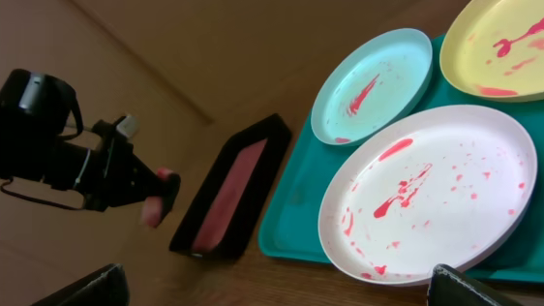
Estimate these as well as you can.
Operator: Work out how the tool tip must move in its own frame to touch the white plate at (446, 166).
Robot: right by 5.8 inches, down by 1.7 inches, forward by 7.0 inches
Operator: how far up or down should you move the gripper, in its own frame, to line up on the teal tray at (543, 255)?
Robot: down by 2.4 inches
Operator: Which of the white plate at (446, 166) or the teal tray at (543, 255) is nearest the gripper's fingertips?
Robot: the teal tray
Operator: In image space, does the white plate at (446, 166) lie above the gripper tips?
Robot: yes
